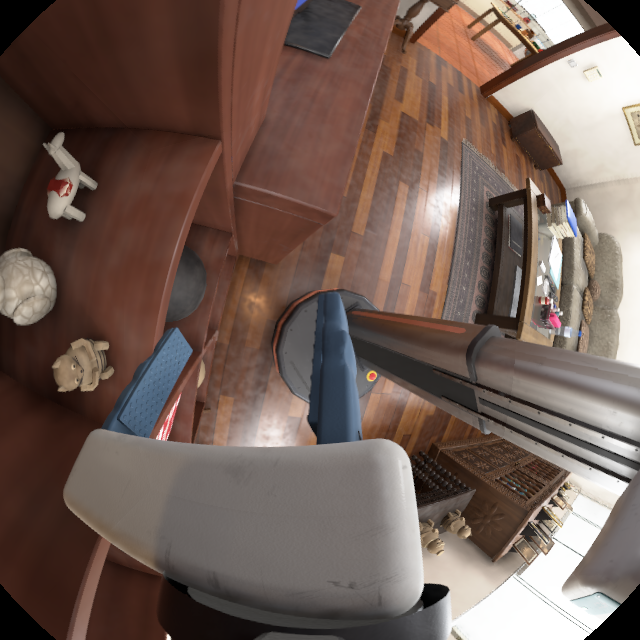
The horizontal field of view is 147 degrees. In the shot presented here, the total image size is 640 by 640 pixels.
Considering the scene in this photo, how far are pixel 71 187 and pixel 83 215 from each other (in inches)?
1.58

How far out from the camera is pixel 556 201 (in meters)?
2.074

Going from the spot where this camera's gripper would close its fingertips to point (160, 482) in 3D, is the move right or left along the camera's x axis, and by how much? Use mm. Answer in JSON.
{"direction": "left", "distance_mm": 45}

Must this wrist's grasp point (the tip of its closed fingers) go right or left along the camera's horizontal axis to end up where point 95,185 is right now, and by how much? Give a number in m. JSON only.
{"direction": "left", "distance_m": 0.224}

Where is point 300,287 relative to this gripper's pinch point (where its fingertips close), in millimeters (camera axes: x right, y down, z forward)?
(-93, -148, 1026)

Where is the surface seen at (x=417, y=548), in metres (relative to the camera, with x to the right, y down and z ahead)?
(0.018, 0.043, 0.030)

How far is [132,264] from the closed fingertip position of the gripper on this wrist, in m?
0.182

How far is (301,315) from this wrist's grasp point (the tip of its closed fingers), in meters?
0.796

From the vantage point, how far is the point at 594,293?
149.4 centimetres

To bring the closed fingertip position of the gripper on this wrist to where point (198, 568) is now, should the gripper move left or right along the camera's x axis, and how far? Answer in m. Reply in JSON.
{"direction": "left", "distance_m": 0.027}

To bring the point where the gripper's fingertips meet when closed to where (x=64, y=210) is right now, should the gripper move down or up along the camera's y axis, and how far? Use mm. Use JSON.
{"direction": "up", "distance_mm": 92}

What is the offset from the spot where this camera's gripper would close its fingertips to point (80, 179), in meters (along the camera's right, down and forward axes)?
(-0.219, -0.123, -0.012)

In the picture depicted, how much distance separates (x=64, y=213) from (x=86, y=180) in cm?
3.9

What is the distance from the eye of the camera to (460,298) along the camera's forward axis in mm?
1478

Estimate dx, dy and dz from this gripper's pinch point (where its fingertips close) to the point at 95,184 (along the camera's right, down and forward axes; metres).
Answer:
(-0.223, -0.129, 0.012)

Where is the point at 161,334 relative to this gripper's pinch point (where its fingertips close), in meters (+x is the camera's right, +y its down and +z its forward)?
(-0.154, 0.019, 0.070)

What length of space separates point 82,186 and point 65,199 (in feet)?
0.157

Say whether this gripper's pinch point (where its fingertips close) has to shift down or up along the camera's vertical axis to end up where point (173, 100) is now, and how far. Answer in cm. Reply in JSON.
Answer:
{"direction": "up", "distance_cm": 17.9}

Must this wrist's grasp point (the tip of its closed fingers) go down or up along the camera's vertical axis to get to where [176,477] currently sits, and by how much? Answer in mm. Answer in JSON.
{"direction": "down", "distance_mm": 47}

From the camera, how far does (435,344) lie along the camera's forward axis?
1.546 feet
